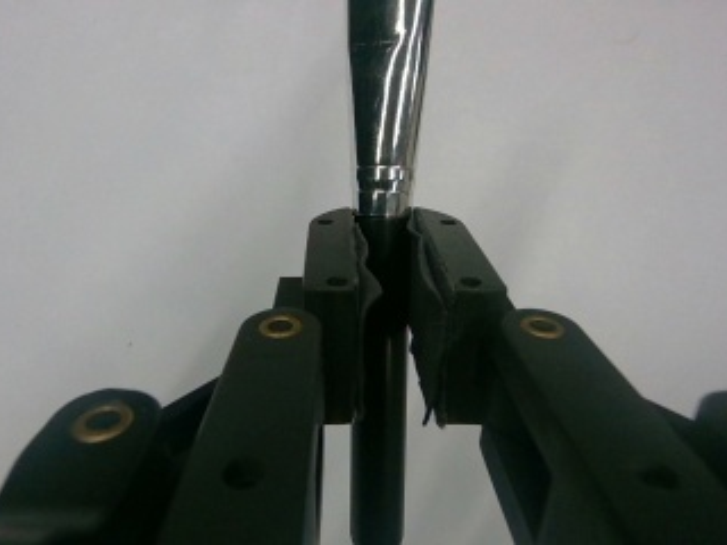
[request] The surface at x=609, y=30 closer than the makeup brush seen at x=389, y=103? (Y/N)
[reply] N
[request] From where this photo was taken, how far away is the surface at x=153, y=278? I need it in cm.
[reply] Its depth is about 18.1cm.
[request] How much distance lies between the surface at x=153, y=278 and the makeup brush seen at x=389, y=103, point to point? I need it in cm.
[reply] I'd say 12.7cm.
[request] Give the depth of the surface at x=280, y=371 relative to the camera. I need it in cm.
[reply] Roughly 6.4cm.
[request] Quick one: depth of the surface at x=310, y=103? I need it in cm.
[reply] It's about 21.0cm away.
